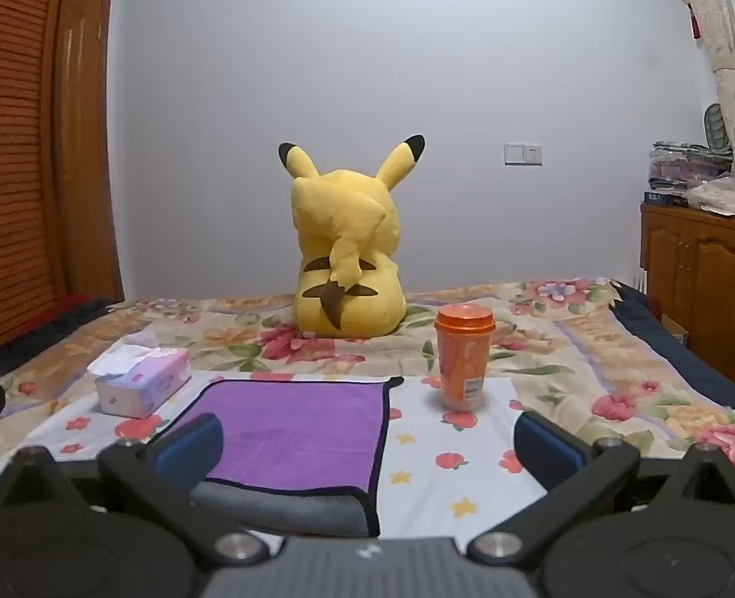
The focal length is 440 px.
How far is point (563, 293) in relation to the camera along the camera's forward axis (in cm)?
110.3

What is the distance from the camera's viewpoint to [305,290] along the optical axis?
941 millimetres

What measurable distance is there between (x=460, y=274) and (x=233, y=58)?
1.459 metres

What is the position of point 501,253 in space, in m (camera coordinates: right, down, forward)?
(0.590, -0.205, 1.893)

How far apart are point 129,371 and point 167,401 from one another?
7.9 centimetres

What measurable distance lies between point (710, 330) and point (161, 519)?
1.742 meters

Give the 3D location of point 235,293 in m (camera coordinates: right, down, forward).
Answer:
(-0.635, -0.027, 2.062)

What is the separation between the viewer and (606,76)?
5.336 ft

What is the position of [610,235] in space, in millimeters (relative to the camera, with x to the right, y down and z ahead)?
(1116, -301, 1807)

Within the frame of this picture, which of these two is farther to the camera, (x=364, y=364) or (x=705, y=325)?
(x=705, y=325)

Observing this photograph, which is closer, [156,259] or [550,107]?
[550,107]

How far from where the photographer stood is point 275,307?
3.875 feet

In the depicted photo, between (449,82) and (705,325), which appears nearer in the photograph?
(705,325)

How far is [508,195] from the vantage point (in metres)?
1.828

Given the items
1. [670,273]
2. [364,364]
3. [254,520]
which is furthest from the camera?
[670,273]

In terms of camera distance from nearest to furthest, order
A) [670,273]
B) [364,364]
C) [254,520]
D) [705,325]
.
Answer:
[254,520] → [364,364] → [705,325] → [670,273]

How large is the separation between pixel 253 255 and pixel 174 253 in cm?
42.6

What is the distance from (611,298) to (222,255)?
5.465 ft

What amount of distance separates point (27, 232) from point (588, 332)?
4.561ft

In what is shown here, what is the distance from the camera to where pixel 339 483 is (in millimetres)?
436

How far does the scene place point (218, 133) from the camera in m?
1.874

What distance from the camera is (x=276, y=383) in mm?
683

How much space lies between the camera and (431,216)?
1.887 metres
